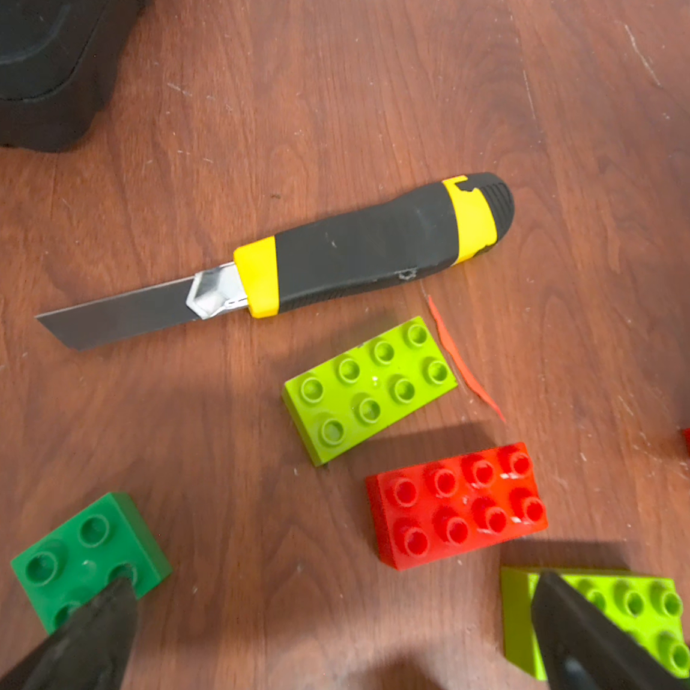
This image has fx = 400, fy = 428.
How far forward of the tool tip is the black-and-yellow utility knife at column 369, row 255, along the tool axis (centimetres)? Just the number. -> 11.3
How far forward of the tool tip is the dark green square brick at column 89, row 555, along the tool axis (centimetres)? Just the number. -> 2.3
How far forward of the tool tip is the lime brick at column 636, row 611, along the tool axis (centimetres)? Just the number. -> 3.1
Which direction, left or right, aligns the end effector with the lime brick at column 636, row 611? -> right
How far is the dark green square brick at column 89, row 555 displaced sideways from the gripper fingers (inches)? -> 3.0 left
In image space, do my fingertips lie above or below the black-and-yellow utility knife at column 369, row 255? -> below
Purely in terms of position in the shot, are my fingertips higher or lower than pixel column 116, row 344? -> lower
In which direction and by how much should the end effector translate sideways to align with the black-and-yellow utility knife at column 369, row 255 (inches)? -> 0.5 right
